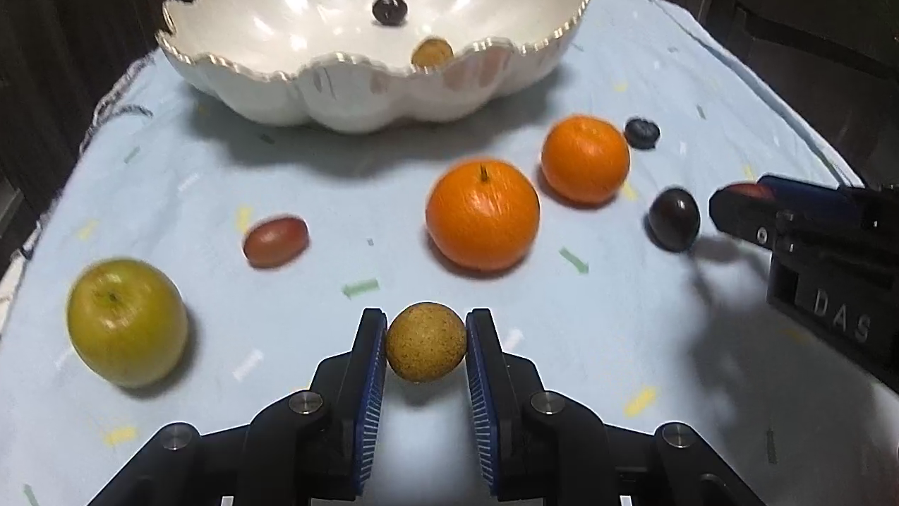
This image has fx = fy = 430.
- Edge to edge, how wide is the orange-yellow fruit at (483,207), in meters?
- 0.044 m
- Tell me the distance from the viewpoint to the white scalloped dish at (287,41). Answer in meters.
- 0.312 m
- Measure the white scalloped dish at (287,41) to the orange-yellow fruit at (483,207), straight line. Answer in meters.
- 0.243 m
